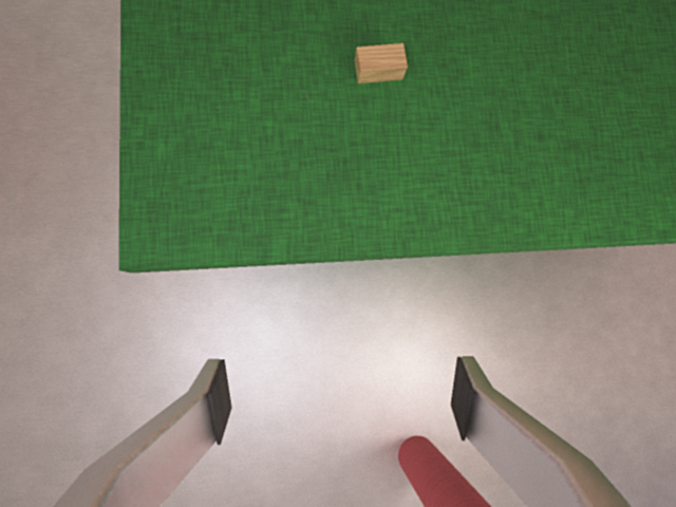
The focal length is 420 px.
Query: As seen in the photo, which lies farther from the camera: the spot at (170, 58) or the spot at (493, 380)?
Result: The spot at (493, 380).
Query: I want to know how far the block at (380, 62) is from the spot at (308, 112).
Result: Approximately 0.081m.
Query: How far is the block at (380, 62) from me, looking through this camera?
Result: Approximately 0.394m.
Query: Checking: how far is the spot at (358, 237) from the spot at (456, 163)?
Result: Approximately 0.122m.
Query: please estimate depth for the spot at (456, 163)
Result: Approximately 0.408m.
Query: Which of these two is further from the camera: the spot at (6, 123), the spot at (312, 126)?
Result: The spot at (6, 123).
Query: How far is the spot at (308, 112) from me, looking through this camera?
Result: Approximately 0.406m.
